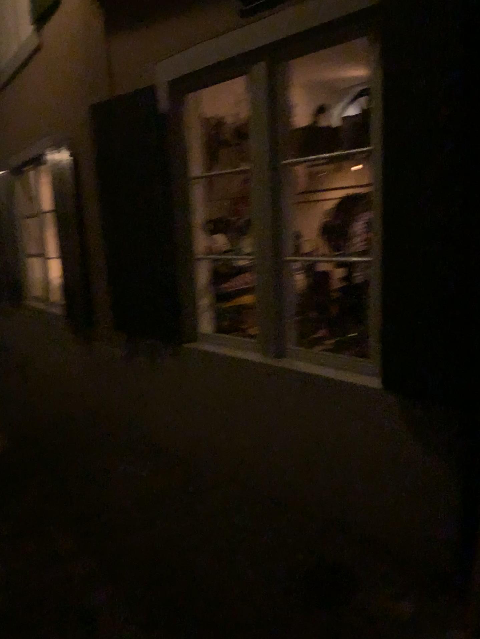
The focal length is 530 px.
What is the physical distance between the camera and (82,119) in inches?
156

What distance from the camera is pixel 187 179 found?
3139 millimetres

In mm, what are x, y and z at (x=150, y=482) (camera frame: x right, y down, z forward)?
(-538, 976, 3213)

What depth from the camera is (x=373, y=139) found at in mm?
2239

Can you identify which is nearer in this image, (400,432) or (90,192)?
(400,432)

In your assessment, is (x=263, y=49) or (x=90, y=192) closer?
(x=263, y=49)

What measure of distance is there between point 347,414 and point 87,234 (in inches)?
108

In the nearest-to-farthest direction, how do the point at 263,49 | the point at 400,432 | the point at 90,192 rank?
1. the point at 400,432
2. the point at 263,49
3. the point at 90,192

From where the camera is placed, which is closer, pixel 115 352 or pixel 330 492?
pixel 330 492

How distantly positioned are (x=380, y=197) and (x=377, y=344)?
0.61 meters

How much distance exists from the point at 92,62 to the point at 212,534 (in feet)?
10.3

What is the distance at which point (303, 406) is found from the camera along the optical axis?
2.69 meters

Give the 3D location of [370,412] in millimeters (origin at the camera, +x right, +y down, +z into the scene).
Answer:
(583, 414, 2391)

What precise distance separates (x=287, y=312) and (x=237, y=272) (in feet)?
2.42

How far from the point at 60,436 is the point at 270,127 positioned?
279 cm

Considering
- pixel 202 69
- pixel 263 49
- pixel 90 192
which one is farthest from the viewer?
pixel 90 192

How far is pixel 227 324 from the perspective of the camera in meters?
3.47

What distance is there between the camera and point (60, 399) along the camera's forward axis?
487cm

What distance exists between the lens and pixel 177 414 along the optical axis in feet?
11.4

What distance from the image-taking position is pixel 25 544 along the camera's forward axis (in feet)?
8.82

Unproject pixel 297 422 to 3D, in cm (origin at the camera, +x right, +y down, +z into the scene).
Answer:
(29, 52, 273)

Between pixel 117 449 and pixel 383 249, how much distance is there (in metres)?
2.43

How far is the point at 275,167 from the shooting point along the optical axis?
2675 mm
